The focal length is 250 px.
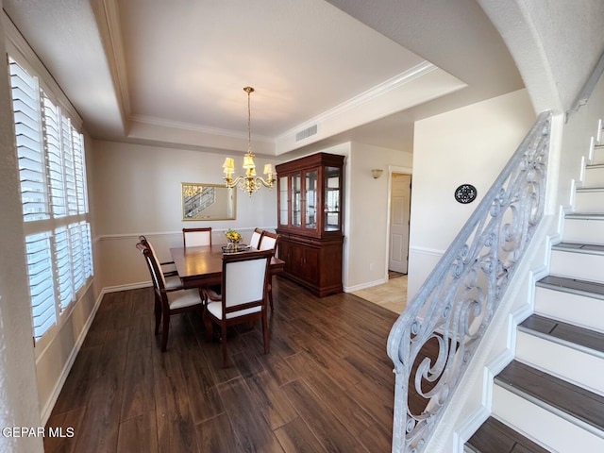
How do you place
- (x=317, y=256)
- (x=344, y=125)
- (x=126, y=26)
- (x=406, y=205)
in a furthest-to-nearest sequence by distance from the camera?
(x=406, y=205) → (x=317, y=256) → (x=344, y=125) → (x=126, y=26)

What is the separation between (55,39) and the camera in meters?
1.51

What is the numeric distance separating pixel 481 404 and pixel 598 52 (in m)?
2.35

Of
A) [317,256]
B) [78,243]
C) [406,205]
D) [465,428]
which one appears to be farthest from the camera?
[406,205]

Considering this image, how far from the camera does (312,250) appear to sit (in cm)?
404

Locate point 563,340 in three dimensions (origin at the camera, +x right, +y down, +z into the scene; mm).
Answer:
(1214, 527, 1150)

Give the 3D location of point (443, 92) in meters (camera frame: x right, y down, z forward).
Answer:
(1.27, -1.20, 2.24)

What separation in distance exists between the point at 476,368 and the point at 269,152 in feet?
15.1

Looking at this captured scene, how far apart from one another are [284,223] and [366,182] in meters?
1.75

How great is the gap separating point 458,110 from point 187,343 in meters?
3.71

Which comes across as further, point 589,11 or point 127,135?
point 127,135

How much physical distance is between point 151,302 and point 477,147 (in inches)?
179

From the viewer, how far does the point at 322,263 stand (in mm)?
3881

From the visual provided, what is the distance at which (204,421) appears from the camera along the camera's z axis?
166cm

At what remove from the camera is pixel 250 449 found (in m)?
1.47

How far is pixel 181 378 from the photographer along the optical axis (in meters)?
2.06

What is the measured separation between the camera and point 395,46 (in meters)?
2.04

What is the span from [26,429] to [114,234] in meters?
4.12

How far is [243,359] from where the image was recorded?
91.3 inches

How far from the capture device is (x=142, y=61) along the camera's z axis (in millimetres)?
2301

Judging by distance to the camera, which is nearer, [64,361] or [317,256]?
[64,361]

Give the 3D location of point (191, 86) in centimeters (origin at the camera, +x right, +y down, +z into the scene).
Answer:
(-124, -156, 277)

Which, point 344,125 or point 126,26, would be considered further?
point 344,125
